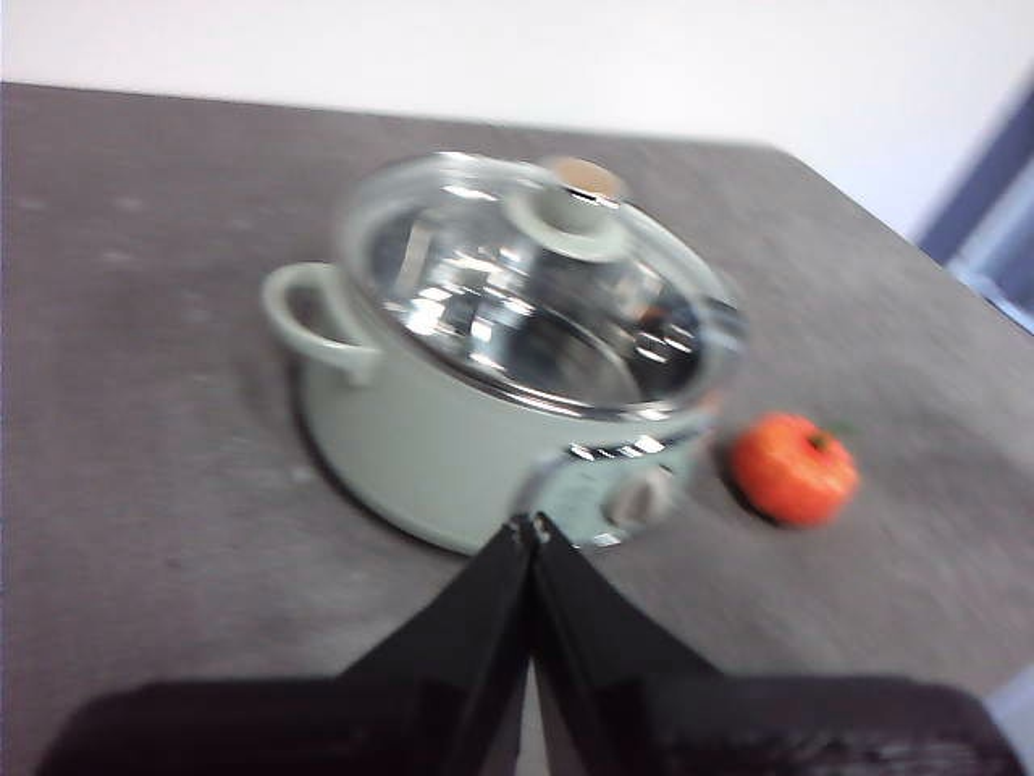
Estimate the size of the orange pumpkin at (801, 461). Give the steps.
Physical size ≈ 7.5 cm
Opposite edges: (756, 507), (830, 433)
Size in pixels = √((830 − 756)² + (507 − 433)²) = 105 px
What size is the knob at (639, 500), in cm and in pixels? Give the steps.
Physical size ≈ 4.0 cm
Opposite edges: (607, 517), (675, 483)
Size in pixels = √((675 − 607)² + (517 − 483)²) = 76 px
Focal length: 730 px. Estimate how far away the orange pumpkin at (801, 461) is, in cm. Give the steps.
Distance from the camera = focal length × physical size / size in pixels = 730 × 7.5 / 105 = 52.1 cm
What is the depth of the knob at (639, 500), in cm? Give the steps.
Distance from the camera = focal length × physical size / size in pixels = 730 × 4.0 / 76 = 38.4 cm
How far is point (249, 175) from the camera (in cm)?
66.0
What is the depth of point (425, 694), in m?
0.06
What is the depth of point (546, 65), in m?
0.91
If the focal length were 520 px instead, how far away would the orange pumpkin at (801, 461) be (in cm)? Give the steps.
Distance from the camera = focal length × physical size / size in pixels = 520 × 7.5 / 105 = 37.1 cm
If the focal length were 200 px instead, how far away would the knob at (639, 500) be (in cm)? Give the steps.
Distance from the camera = focal length × physical size / size in pixels = 200 × 4.0 / 76 = 10.5 cm
